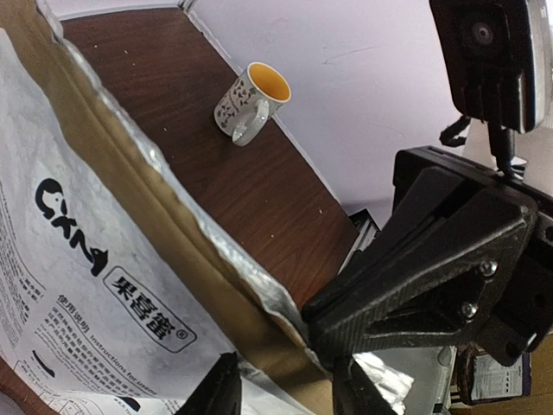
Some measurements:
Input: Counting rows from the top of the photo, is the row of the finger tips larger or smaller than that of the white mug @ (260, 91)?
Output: larger
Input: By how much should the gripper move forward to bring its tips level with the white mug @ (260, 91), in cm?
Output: approx. 38.3 centimeters
